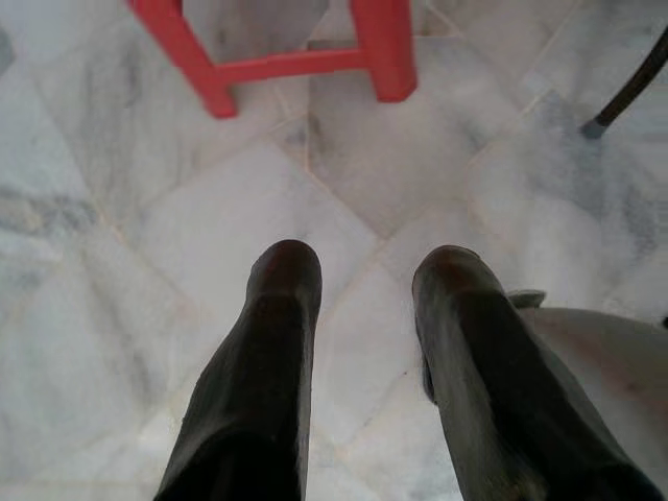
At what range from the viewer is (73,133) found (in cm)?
73.6

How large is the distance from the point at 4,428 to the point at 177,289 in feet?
1.349

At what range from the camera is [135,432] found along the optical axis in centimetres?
69.7

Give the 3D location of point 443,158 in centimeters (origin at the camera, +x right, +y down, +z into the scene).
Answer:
(16.2, -14.2, 64.0)

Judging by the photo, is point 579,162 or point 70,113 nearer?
point 579,162

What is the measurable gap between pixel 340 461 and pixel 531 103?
2.016ft

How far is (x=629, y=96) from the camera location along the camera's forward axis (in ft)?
1.735

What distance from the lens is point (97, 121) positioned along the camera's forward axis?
0.729 metres

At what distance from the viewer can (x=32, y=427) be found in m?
0.729

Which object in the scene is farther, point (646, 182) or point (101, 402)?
point (101, 402)

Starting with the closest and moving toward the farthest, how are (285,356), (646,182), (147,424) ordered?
(285,356) → (646,182) → (147,424)

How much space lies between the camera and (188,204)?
0.694 metres

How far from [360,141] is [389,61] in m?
0.144

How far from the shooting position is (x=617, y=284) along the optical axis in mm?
603

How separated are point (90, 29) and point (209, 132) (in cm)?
31.3

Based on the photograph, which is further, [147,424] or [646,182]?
[147,424]

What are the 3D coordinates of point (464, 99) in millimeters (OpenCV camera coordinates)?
(196, -232, 640)

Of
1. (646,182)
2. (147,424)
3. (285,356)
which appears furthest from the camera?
(147,424)

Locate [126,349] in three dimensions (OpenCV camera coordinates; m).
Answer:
(-0.353, 0.164, 0.703)

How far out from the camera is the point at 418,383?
629 mm

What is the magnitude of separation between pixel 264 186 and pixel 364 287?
227mm

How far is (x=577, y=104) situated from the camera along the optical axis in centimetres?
61.8

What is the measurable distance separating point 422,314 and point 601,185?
2.102 ft
